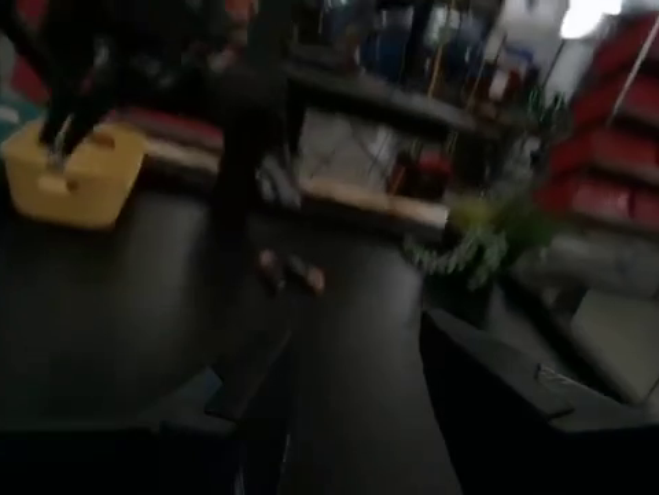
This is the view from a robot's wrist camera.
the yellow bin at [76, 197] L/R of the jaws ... left
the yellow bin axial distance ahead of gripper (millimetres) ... 288
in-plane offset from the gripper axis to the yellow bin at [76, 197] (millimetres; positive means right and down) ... -225, 39
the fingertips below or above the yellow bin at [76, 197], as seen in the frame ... below
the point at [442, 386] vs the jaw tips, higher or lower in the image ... lower
